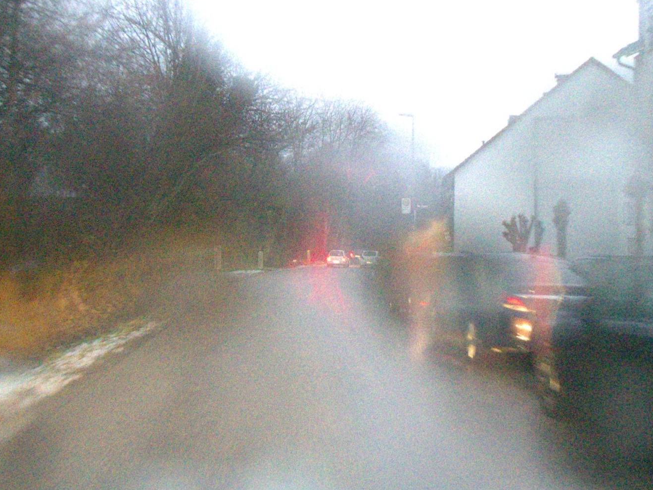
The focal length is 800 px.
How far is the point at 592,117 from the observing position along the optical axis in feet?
131

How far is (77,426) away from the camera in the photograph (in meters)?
6.61

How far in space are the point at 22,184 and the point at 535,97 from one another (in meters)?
32.3

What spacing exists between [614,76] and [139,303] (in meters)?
27.9

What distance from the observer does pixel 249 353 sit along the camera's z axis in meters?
10.7

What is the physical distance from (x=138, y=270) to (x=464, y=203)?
20.0 m

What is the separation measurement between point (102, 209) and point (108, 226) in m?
0.44

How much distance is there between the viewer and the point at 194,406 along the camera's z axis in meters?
7.31

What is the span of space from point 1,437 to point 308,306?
13.7 metres

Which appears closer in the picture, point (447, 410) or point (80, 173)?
point (447, 410)

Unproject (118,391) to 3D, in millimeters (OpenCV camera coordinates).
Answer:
(-2106, 1417, 8014)

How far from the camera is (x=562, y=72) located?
40.4 metres

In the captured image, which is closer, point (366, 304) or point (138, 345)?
point (138, 345)

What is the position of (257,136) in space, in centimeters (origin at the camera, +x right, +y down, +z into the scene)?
(-205, -308, 2378)

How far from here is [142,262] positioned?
89.6 ft

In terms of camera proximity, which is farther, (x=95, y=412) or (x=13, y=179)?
(x=13, y=179)

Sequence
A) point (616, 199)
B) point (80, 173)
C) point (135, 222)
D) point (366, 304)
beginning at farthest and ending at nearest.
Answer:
1. point (616, 199)
2. point (135, 222)
3. point (366, 304)
4. point (80, 173)

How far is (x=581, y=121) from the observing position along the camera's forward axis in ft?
131

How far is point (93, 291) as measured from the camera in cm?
2013

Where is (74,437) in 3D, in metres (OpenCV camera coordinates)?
(-1.96, 1.43, 6.16)

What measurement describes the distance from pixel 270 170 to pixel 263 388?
143 feet

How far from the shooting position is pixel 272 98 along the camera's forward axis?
77.0ft

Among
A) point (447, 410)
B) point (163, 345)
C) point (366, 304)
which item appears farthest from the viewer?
point (366, 304)
